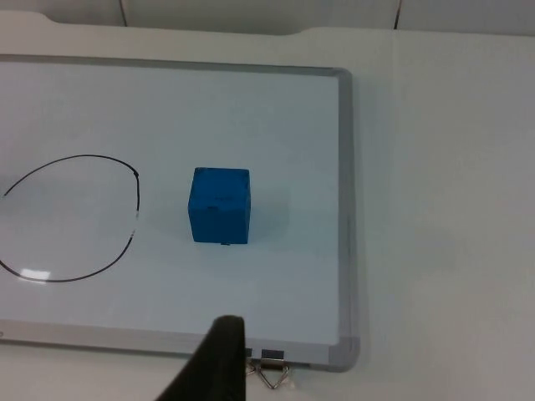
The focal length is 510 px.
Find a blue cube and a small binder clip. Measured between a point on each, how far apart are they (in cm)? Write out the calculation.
Blue cube: pixel (220, 206), depth ≈ 42.6 cm
Small binder clip: pixel (272, 374), depth ≈ 39.4 cm
Gap across the image ≈ 13.7 cm
Depth gap = 42.6 − 39.4 = 3.2 cm
Total distance = √(gap across the image² + depth gap²) = √(13.7² + 3.2²) = 14.1 cm
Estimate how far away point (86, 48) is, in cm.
69.1
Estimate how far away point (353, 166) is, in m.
0.532
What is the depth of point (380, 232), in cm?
48.1
